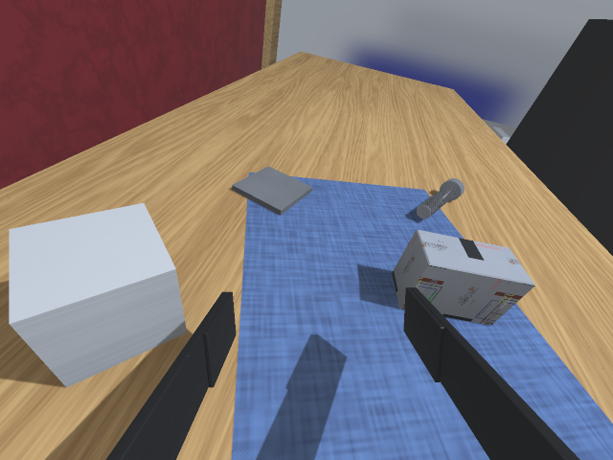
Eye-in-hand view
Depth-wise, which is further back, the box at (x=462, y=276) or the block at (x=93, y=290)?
The box

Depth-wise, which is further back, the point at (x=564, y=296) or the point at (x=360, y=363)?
The point at (x=564, y=296)

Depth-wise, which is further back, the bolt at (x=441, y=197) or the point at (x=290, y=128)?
The point at (x=290, y=128)

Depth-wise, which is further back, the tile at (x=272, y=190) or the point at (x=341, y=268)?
The tile at (x=272, y=190)

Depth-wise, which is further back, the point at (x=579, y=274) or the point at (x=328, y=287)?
The point at (x=579, y=274)

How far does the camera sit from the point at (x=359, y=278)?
Around 8.7 in

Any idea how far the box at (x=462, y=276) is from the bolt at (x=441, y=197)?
Around 6.0 in

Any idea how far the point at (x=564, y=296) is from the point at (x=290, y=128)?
Around 15.1 in

